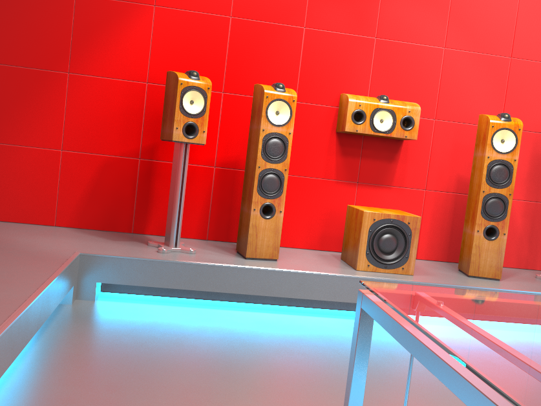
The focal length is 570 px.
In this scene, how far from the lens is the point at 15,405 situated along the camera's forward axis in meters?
1.81

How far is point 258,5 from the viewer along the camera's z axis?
378 centimetres

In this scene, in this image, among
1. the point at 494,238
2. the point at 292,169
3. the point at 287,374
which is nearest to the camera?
the point at 287,374

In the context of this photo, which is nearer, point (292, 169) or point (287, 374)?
point (287, 374)

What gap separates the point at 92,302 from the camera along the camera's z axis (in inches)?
118

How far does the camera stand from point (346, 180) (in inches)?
157

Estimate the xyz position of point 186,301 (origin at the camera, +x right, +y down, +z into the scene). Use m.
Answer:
(-0.48, 0.56, 3.24)

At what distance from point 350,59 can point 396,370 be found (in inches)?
86.5

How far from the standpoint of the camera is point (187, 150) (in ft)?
10.9

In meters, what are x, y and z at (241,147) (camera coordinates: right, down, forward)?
(-0.20, -0.37, 3.86)

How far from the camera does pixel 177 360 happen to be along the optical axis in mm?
2351

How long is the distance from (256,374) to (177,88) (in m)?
1.67

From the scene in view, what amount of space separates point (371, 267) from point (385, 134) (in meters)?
0.90

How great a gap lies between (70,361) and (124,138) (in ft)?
6.12

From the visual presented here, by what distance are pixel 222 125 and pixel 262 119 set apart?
1.96 ft

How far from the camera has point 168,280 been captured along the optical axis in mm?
3089

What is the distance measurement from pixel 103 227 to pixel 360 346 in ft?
10.2

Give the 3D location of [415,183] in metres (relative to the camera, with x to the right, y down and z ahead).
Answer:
(1.03, -0.14, 4.07)

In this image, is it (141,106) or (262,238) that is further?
(141,106)

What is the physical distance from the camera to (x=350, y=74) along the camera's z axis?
12.9ft

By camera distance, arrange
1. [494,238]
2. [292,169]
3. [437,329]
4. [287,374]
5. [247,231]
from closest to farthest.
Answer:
[437,329], [287,374], [247,231], [494,238], [292,169]

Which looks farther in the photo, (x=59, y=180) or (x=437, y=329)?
(x=59, y=180)

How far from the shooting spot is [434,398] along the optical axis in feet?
7.47
